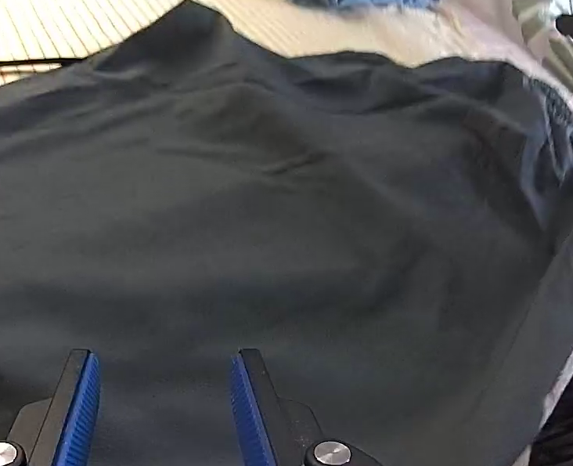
Depth to point <182, 432>, please.
=> About 14.8 centimeters from the camera.
How do point <29, 246> and point <84, 53> compare, which is closer to the camera?
=> Point <29, 246> is the nearer one.
Camera distance of point <305, 331>?
=> Approximately 19.0 centimeters.
Guess how far point <414, 302> is from the lens.
=> 22.1 centimeters or so.
Give me the range from the camera to point <101, 141>.
=> 21.1 centimeters, roughly.
